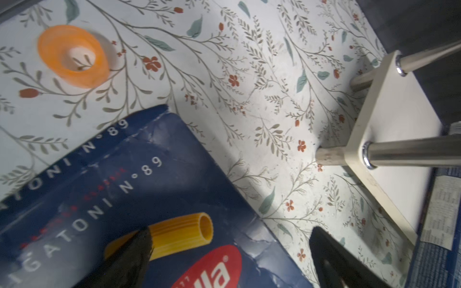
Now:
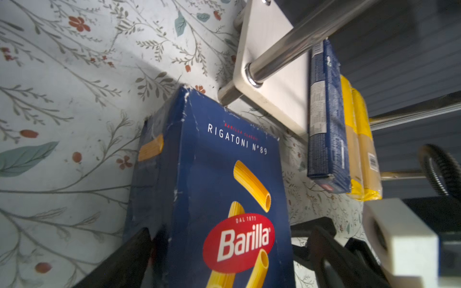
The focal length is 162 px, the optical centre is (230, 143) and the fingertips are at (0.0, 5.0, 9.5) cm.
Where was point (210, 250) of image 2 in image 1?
out of view
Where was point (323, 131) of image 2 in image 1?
[446, 247]
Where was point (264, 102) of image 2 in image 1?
[373, 184]
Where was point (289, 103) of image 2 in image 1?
[401, 190]
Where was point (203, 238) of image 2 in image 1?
out of view
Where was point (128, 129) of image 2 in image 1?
[240, 168]
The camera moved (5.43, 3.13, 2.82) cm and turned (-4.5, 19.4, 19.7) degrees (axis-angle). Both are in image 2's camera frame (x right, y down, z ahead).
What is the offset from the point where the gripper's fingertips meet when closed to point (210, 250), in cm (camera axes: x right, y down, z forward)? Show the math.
Match in image 1: out of view, so can't triangulate
Estimated depth ≈ 9.3 cm
Right of the camera ≈ -1.2 cm
Down from the camera ≈ 5.8 cm
Offset = (right, down, depth) − fingertips = (-1.2, 5.8, 9.3) − (0.0, 5.0, 9.5) = (-1.2, 0.8, -0.2) cm
Between the fingers? yes
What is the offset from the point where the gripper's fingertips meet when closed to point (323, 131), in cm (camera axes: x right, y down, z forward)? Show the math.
Match in image 1: (446, 247)
Lens distortion: small, but non-square pixels can throw off triangulation
Estimated depth ≈ 23.7 cm
Right of the camera = (x − centre x) × depth / focal length = (323 − 230) × 23.7 / 162 = 13.6 cm
Down from the camera = (y − centre y) × depth / focal length = (131 − 143) × 23.7 / 162 = -1.8 cm
Offset = (right, down, depth) − fingertips = (13.6, -1.8, 23.7) − (0.0, 5.0, 9.5) = (13.6, -6.8, 14.2) cm
Between the fingers? no
